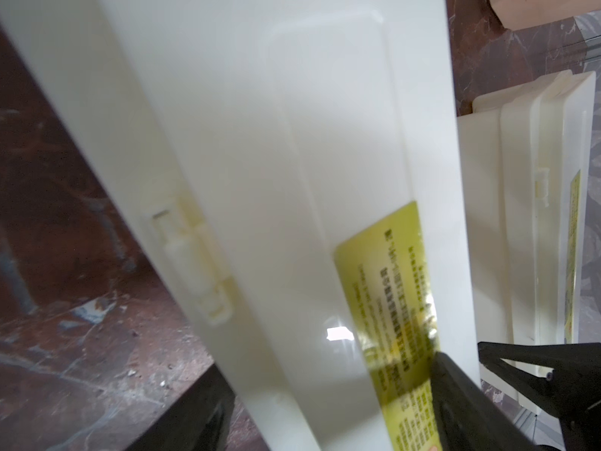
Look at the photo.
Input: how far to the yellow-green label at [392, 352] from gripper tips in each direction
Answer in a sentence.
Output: Relative to the gripper's fingertips, the yellow-green label at [392, 352] is positioned 1.9 cm right, 1.8 cm up and 0.8 cm back.
